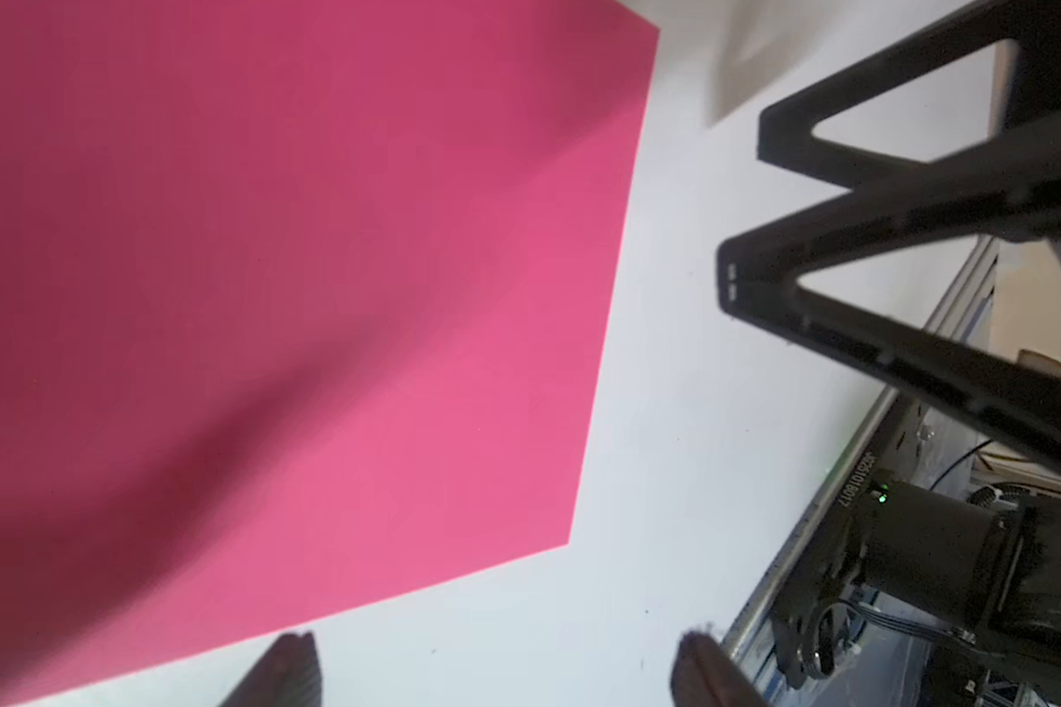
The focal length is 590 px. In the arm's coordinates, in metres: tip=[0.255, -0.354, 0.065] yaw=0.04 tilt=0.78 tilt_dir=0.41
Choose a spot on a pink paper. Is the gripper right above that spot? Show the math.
Pink paper: at (299, 102)
Where the gripper would land: (348, 539)
Error right in the image ≈ -0.007 m
Error up in the image ≈ 0.085 m
Image right, in the arm's axes = (cos(yaw), sin(yaw)) = (cos(0.04), sin(0.04)) = (0.999, 0.040)
Image up, in the arm's axes = (-sin(yaw), cos(yaw)) = (-0.040, 0.999)
Move = error right × image right + error up × image up = -0.007 × (0.999, 0.040) + 0.085 × (-0.040, 0.999) = (-0.010, 0.085) m
New position = tip + move = (0.255, -0.354) + (-0.010, 0.085) = (0.245, -0.269) m
Length of the move = √((-0.010)² + 0.085²) = 0.086 m
Lined up (within 0.02 m)? 0.086 ≥ 0.02, so no
